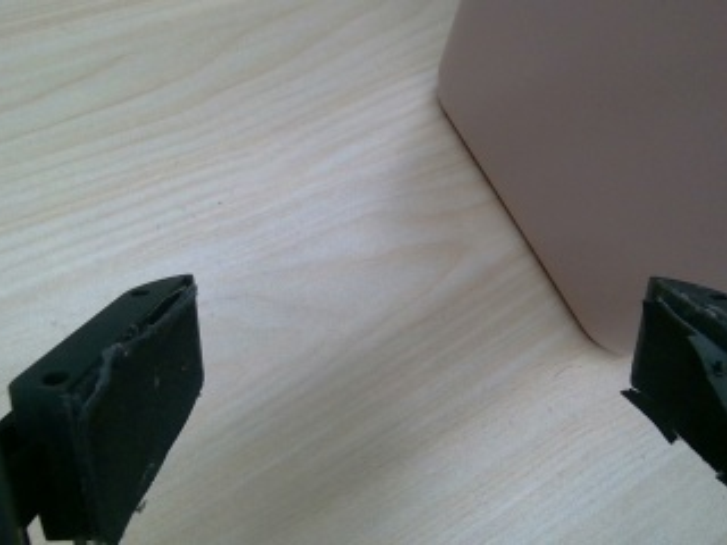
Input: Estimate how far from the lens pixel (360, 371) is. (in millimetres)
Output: 173
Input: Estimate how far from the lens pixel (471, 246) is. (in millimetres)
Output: 195
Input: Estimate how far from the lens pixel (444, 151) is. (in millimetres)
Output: 209
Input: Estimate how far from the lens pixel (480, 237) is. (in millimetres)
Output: 197
